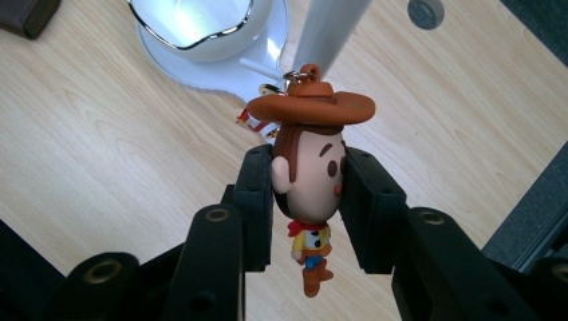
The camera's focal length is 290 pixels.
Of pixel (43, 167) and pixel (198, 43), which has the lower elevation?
Pixel (43, 167)

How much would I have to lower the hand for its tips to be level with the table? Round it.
22 cm

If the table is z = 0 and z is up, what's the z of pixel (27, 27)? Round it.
2 cm

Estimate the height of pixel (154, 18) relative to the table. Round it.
7 cm

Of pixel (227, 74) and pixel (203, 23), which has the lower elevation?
Pixel (227, 74)

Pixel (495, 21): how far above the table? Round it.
0 cm

